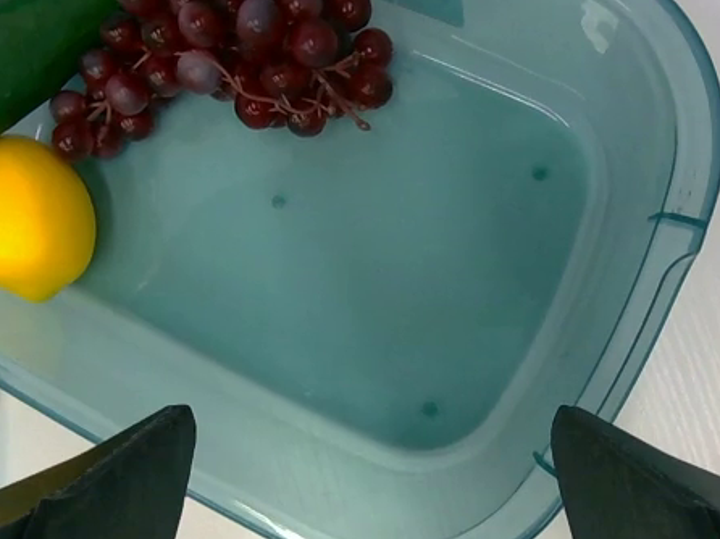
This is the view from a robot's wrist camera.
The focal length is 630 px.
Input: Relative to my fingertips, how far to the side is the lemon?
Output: Just about 6.7 inches to the left.
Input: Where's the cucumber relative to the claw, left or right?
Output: Left, I think.
